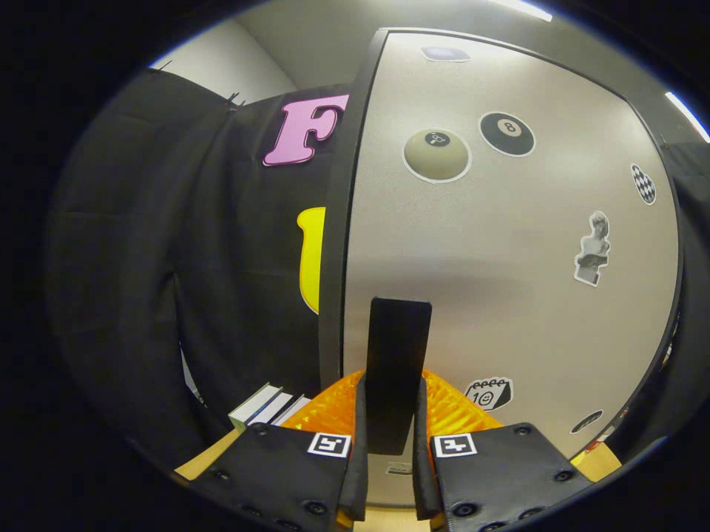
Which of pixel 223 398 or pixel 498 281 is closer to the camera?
pixel 498 281

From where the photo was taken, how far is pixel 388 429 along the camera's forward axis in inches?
4.23

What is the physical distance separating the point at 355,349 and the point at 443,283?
0.250ft

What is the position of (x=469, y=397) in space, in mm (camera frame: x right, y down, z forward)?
(78, 110, 136)

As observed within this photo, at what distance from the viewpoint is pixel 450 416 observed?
0.075 m

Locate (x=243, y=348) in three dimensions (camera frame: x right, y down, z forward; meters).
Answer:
(-0.344, 0.272, 0.635)

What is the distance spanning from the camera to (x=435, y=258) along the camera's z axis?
139 mm

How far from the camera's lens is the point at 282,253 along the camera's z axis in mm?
618

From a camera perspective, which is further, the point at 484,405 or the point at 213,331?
the point at 213,331

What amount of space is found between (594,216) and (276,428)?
0.769ft

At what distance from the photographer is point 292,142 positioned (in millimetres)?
624

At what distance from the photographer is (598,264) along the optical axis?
0.108 meters

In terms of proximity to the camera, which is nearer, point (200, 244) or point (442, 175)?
point (442, 175)

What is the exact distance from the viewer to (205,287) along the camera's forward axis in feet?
2.145

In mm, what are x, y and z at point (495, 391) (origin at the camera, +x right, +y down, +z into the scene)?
(98, 106, 132)

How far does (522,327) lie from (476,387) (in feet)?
0.195

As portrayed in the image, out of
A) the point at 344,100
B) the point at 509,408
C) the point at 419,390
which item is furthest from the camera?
the point at 344,100

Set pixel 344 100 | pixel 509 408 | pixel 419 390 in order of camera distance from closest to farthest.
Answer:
pixel 419 390
pixel 509 408
pixel 344 100

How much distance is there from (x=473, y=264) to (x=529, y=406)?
0.489 feet

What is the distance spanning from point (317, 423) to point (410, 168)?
0.166 m

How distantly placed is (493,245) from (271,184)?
0.650m

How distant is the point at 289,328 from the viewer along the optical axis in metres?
0.611

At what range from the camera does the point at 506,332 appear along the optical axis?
129mm
